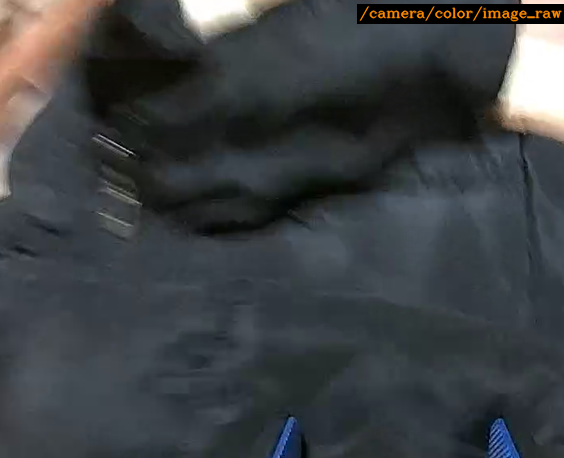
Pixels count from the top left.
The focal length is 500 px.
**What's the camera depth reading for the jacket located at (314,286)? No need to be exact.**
About 16 cm

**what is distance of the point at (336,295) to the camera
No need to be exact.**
About 15 cm

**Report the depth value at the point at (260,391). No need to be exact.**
About 13 cm

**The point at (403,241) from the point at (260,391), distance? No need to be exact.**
About 7 cm

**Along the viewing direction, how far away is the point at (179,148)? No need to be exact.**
About 20 cm

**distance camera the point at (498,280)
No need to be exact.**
About 14 cm

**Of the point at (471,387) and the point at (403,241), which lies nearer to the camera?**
The point at (471,387)

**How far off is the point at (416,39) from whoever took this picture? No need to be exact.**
About 17 cm

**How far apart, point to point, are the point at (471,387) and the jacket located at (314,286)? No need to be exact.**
About 6 cm

